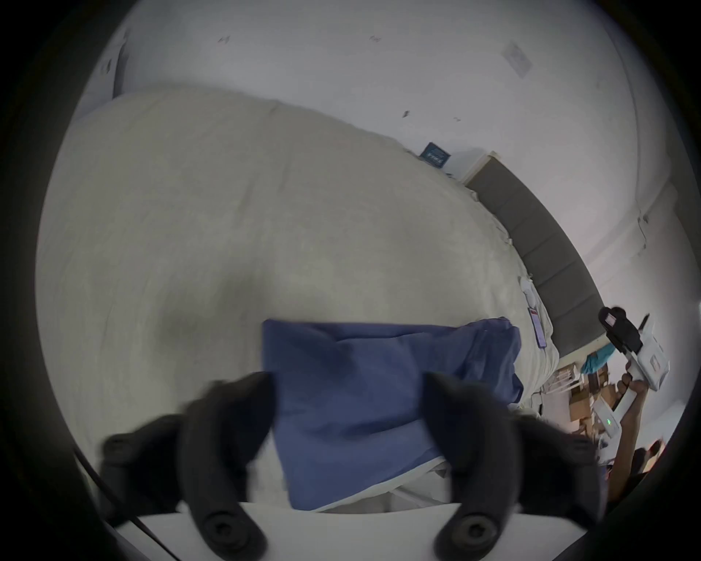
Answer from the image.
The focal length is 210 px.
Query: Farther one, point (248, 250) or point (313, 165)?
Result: Point (313, 165).
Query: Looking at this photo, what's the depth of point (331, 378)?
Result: ~17.9 cm.
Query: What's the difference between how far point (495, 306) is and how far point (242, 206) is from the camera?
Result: ~21.5 cm.
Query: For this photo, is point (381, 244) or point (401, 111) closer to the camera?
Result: Point (381, 244).
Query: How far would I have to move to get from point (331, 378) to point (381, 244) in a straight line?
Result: ~23.2 cm.
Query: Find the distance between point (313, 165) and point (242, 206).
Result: ~20.3 cm.
